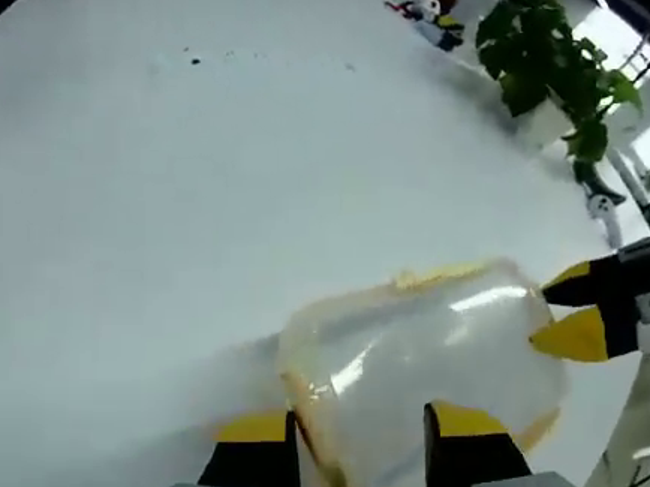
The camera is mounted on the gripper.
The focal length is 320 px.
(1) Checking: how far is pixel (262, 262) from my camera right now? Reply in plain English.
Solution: Somewhere near 8.1 in.
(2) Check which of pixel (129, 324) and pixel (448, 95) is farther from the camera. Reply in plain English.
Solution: Pixel (448, 95) is the more distant one.
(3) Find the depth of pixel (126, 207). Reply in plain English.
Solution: It's about 7.5 in away.
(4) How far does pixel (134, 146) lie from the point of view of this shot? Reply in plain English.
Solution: Somewhere near 8.5 in.
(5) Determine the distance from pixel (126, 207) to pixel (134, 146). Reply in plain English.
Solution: Straight line: 2.4 in.
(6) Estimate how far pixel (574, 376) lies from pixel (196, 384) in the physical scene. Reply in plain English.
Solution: Around 14.7 in.
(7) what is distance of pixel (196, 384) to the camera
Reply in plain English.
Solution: Its depth is about 6.1 in.
